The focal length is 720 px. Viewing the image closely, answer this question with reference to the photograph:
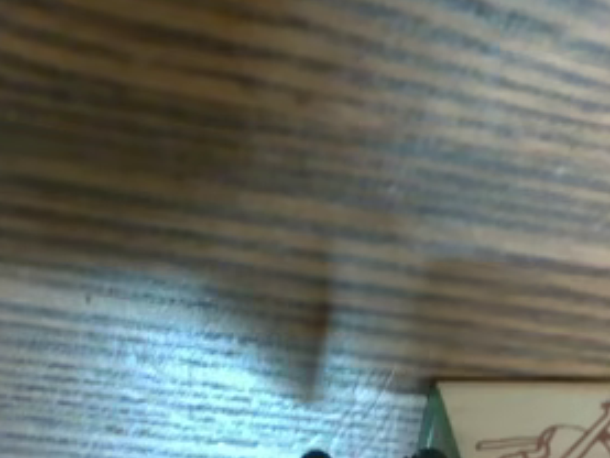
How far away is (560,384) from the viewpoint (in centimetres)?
10.5

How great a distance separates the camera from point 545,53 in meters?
0.082

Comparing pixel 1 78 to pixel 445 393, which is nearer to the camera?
pixel 1 78

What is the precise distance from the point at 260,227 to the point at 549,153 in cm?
3.8

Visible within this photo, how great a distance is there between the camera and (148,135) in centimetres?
8.5

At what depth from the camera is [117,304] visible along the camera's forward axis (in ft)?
0.314

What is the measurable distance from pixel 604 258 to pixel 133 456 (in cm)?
7.4

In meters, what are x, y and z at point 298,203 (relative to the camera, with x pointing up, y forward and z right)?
(0.003, 0.090, -0.001)

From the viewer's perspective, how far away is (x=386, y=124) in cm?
8.6

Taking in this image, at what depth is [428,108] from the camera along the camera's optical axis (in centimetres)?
8.5

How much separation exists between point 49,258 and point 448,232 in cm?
5.1

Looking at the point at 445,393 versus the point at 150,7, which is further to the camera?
the point at 445,393

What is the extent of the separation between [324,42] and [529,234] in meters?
0.037

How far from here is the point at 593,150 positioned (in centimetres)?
8.8

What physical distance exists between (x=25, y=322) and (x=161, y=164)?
0.097ft

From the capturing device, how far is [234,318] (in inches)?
3.84

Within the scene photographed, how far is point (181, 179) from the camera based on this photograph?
8.8 cm

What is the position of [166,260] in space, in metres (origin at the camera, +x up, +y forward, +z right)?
(-0.004, 0.093, -0.017)

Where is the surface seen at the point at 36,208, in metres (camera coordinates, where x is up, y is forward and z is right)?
(0.002, 0.089, -0.032)
